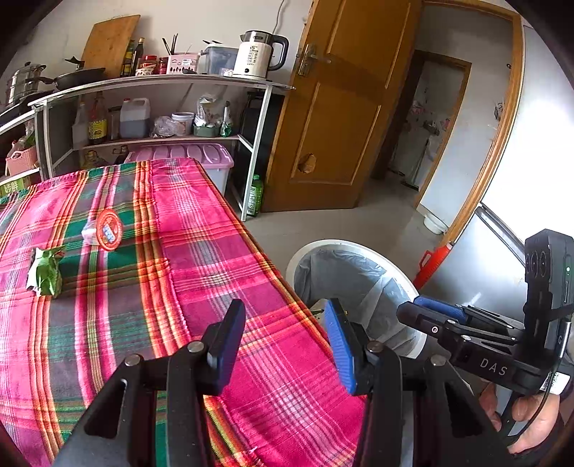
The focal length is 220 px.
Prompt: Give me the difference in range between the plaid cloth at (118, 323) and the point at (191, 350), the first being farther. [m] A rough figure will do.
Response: 0.07

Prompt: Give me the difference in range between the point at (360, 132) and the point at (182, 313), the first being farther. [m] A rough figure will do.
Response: 1.02

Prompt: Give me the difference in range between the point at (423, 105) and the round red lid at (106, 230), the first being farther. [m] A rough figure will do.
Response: 2.07

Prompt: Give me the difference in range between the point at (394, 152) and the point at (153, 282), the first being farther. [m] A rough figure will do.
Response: 2.38

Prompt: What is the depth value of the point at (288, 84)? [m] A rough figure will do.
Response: 0.84

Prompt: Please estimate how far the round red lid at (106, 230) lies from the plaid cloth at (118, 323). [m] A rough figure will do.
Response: 0.11

